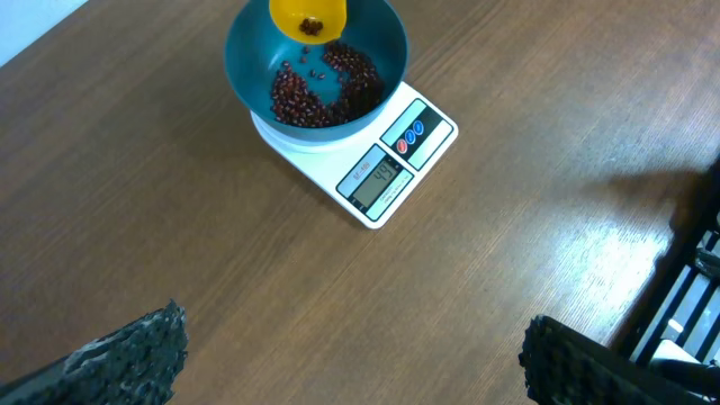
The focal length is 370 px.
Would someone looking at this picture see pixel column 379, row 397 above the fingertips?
No
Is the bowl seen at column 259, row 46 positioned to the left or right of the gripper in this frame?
Left
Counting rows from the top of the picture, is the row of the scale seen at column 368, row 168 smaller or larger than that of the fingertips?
Smaller
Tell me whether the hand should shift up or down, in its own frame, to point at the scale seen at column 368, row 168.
Down
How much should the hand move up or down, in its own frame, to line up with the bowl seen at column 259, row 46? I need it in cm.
Up by 5.2 centimetres
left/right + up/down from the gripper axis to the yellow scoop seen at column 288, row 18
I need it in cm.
Left by 6.3 centimetres and up by 7.8 centimetres
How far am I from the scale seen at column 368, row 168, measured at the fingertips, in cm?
30.4 centimetres
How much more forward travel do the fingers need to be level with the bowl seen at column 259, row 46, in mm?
338 millimetres
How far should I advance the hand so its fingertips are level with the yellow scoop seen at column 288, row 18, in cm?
28.4 centimetres
